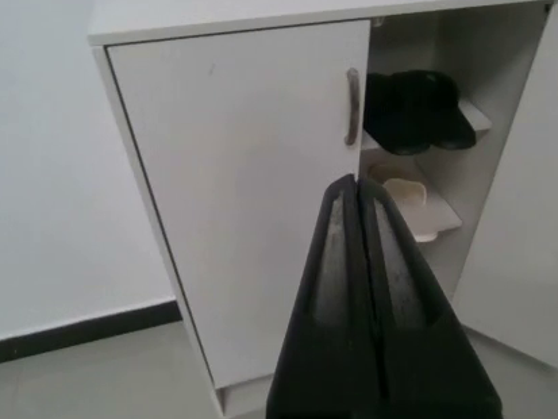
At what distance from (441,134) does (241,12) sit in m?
0.29

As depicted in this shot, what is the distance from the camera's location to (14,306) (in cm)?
80.3

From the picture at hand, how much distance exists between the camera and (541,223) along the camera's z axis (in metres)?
0.54

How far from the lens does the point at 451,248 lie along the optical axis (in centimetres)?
70.9

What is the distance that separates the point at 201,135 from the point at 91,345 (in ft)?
2.20

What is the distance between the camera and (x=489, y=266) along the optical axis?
0.62 m

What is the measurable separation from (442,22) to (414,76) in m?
0.11

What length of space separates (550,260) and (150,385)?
70.4cm

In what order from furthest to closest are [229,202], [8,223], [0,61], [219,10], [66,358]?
[66,358]
[8,223]
[0,61]
[229,202]
[219,10]

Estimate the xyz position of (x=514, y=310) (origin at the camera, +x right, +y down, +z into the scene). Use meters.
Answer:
(0.361, 0.155, 0.645)

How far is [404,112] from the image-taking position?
0.54 metres

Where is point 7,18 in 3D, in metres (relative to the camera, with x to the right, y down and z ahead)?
(-0.305, -0.216, 0.524)

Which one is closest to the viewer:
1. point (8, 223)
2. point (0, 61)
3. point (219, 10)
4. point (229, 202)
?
point (219, 10)

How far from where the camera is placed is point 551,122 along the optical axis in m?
0.46

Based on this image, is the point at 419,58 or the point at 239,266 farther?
the point at 419,58

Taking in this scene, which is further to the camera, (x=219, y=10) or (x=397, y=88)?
(x=397, y=88)

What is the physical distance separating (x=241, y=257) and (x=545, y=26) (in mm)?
396

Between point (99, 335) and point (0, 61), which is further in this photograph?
point (99, 335)

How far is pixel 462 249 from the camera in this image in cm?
67.2

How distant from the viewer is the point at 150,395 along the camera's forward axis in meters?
0.82

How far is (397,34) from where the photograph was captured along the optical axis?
2.085 feet

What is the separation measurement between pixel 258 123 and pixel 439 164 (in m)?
0.42

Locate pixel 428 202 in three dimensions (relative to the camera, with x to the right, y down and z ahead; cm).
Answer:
(24.6, -1.2, 70.4)
